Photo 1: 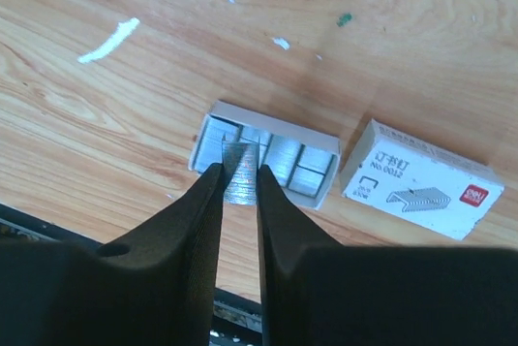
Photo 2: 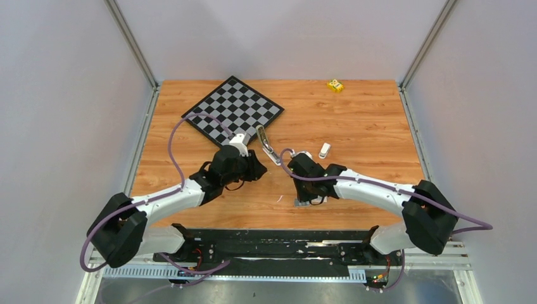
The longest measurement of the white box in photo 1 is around 0.057 m.
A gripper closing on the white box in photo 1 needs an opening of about 0.033 m.
